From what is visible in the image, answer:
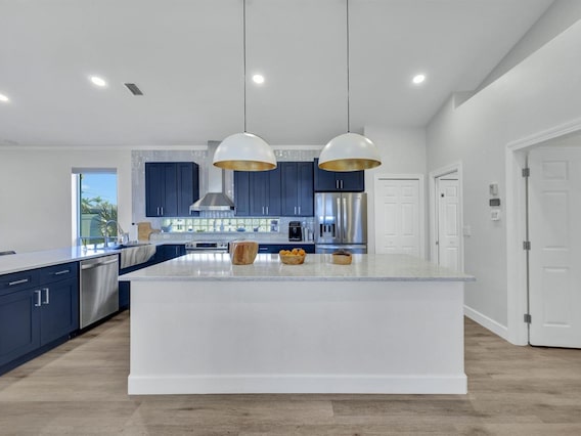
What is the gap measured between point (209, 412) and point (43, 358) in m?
1.89

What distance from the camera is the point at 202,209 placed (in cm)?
535

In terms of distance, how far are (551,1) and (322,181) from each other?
11.2 feet

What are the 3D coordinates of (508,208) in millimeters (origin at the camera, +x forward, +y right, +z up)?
(3046, 2189, 98)

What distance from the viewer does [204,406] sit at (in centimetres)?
209

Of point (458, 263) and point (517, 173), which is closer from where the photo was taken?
point (517, 173)

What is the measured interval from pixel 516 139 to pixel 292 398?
3.08m

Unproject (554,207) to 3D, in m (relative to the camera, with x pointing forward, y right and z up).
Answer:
(2.88, 2.52, 0.10)

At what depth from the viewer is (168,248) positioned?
5314 mm

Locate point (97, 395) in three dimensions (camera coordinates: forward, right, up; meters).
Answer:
(2.26, -1.35, -1.25)

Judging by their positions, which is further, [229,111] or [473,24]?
[229,111]

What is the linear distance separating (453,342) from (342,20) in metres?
3.13

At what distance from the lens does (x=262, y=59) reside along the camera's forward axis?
3.70 m

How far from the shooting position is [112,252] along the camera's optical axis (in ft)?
12.9

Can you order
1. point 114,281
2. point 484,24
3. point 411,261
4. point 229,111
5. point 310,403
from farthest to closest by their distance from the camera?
point 229,111 → point 114,281 → point 484,24 → point 411,261 → point 310,403

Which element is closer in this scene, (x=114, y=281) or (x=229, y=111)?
(x=114, y=281)

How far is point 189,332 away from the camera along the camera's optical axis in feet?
7.40

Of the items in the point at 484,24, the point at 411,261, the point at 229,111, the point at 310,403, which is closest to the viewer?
the point at 310,403

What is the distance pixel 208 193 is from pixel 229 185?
427mm

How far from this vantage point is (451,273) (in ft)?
6.94

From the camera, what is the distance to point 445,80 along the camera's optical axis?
396 centimetres

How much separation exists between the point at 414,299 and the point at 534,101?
2.18m

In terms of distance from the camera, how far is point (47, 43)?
351 cm
